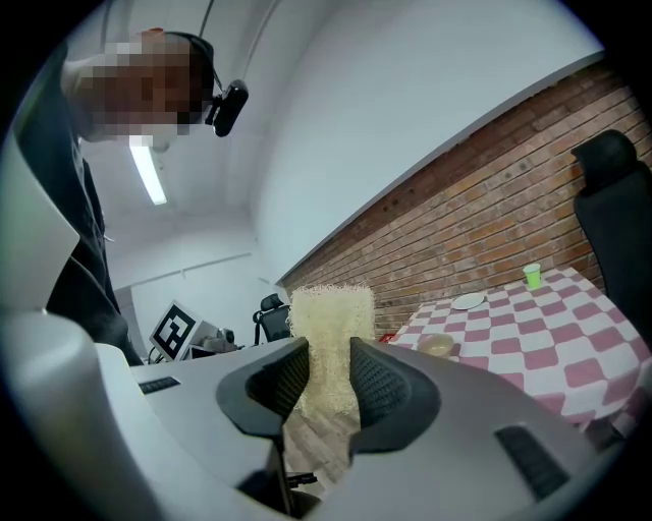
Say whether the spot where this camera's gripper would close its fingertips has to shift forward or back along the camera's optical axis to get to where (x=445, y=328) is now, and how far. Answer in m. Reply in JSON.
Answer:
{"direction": "forward", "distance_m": 0.405}

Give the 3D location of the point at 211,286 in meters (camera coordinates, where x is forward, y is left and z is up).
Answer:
(2.363, 2.041, -0.440)

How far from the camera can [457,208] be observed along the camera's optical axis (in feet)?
2.017

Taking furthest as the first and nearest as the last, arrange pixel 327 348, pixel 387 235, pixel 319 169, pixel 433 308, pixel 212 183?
pixel 212 183 > pixel 319 169 > pixel 387 235 > pixel 433 308 > pixel 327 348

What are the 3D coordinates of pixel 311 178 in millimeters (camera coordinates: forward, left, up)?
(1241, 129, 726)

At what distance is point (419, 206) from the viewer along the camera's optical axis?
30.52 inches

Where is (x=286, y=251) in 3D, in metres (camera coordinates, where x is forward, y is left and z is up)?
(1.982, 0.515, 0.131)

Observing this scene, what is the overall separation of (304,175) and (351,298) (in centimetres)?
146.5

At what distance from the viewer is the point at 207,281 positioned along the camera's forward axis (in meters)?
2.352

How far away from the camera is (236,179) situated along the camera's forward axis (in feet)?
7.760

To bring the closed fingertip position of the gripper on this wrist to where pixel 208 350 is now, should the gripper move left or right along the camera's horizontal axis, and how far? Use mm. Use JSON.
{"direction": "left", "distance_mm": 129}

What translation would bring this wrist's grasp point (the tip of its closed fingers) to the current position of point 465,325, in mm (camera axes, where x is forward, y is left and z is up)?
(348, -548, -194)

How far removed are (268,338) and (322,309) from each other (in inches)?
84.56

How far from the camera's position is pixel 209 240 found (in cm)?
256.9

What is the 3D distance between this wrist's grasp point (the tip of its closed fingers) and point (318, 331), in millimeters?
4

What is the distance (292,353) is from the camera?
0.281 ft

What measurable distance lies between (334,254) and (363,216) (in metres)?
0.490

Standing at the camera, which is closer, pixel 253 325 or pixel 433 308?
pixel 433 308

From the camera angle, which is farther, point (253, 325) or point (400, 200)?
point (253, 325)

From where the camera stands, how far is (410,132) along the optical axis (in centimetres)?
56.7

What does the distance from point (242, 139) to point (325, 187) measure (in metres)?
1.767

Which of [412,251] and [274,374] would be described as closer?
[274,374]

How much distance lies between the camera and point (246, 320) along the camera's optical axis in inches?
96.42

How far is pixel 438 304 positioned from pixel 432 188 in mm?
644

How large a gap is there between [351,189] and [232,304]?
2.654 m

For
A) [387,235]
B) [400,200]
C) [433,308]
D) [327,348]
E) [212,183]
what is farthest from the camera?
[212,183]

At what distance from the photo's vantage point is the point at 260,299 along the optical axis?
267.0cm
